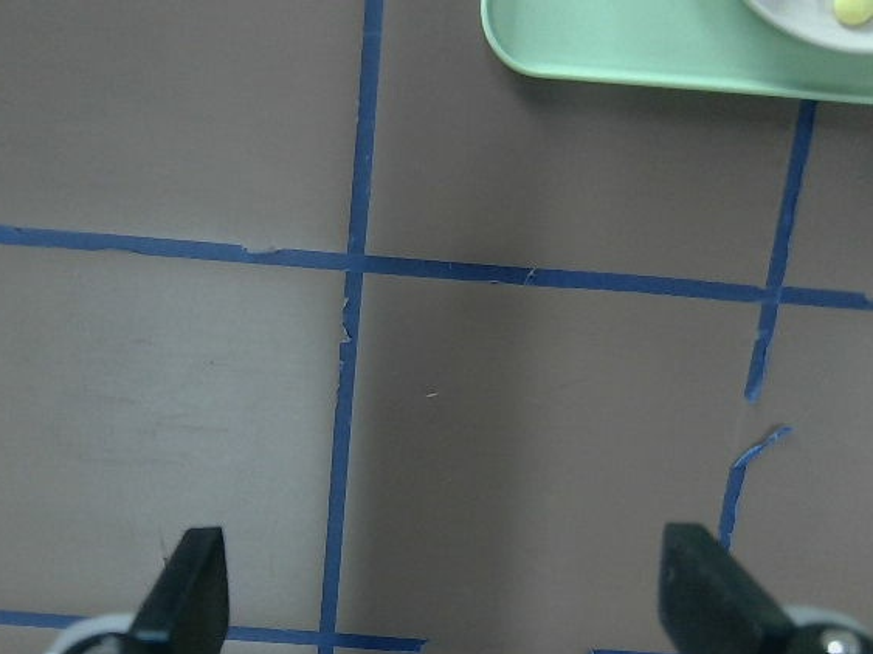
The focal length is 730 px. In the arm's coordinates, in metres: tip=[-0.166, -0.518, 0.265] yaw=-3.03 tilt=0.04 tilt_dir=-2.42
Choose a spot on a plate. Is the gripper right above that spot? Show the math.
Plate: at (827, 31)
Going straight down, the gripper lands at: (406, 353)
Offset right in the image ≈ 0.222 m
Offset up in the image ≈ 0.167 m
Image right, in the arm's axes = (cos(yaw), sin(yaw)) = (cos(-3.03), sin(-3.03)) = (-0.994, -0.111)
Image up, in the arm's axes = (-sin(yaw), cos(yaw)) = (0.111, -0.994)
Move = offset right × image right + offset up × image up = 0.222 × (-0.994, -0.111) + 0.167 × (0.111, -0.994) = (-0.202, -0.191) m
Target = tip + move = (-0.166, -0.518) + (-0.202, -0.191) = (-0.368, -0.709) m
Length of the move = √((-0.202)² + (-0.191)²) = 0.278 m
Lined up (within 0.02 m)? 0.278 ≥ 0.02, so no
